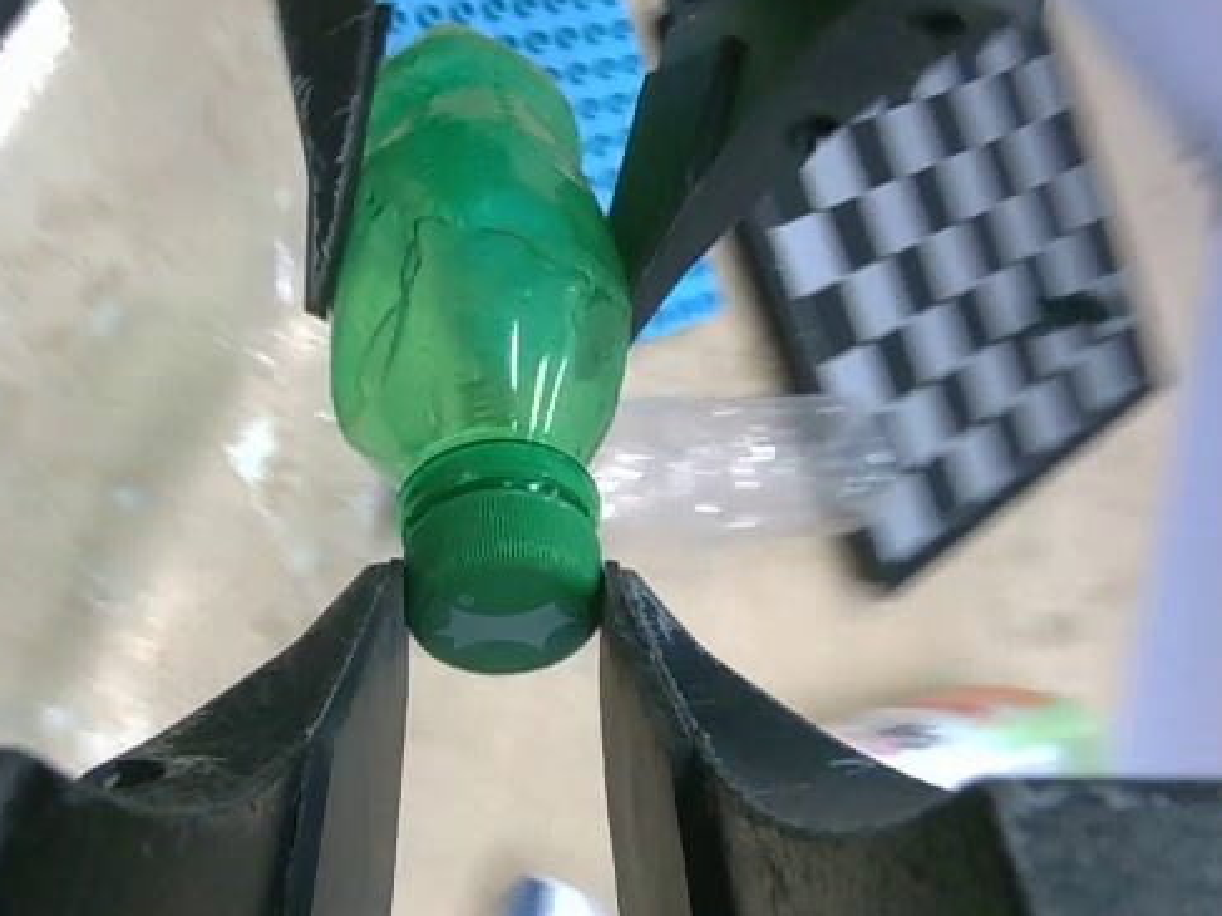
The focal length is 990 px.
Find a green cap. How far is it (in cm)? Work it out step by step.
Pixel: (503, 543)
Edges: (497, 442), (508, 670)
Apparent span = √((508 − 497)² + (670 − 442)²) = 228 px
Physical span ≈ 3.4 cm
Depth = focal length × physical span / apparent span = 990 × 3.4 / 228 = 14.8 cm
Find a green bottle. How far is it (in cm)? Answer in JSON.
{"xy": [480, 307], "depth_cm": 16.4}
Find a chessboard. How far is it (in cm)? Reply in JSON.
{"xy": [942, 282], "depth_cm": 53.6}
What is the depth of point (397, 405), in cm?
16.8
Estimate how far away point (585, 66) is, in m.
0.42
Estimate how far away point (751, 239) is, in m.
0.47
